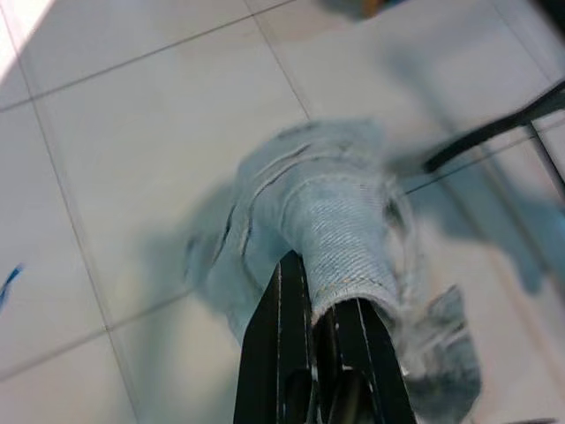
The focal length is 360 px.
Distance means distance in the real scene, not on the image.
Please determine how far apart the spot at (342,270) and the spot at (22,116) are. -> Roughly 95.8 centimetres in a straight line.
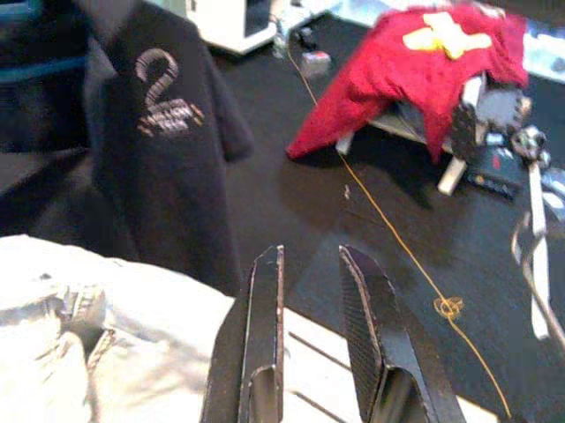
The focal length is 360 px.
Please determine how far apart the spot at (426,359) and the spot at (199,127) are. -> Roughly 38.2 centimetres in a straight line.
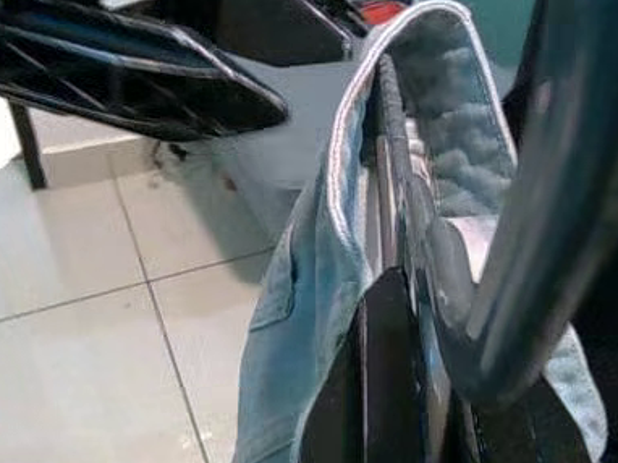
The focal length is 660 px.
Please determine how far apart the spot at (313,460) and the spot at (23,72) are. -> Roughly 14.4 centimetres in a straight line.
